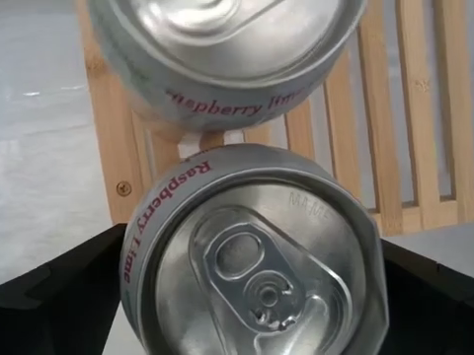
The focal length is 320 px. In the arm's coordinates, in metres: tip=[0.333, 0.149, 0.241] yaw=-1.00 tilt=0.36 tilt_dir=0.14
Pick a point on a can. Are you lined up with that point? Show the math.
Can: at (252, 277)
Going straight down, the gripper lands at: (226, 236)
Offset right in the picture: about -0.005 m (measured parallel to the ground, though from here the point appears right of the landing spot)
Offset up in the picture: about 0.000 m
Picture right, in the arm's axes = (cos(yaw), sin(yaw)) = (cos(-1.00), sin(-1.00)) = (0.540, -0.841)
Picture up, in the arm's axes = (-sin(yaw), cos(yaw)) = (0.841, 0.540)
Move = offset right * picture right + offset up * picture up = -0.005 * (0.540, -0.841) + 0.000 * (0.841, 0.540) = (-0.003, 0.004) m
Target = tip + move = (0.333, 0.149) + (-0.003, 0.004) = (0.330, 0.153) m
Distance to move = sqrt((-0.003)^2 + 0.004^2) = 0.005 m
Lined up (within 0.02 m)? 0.005 < 0.02, so yes
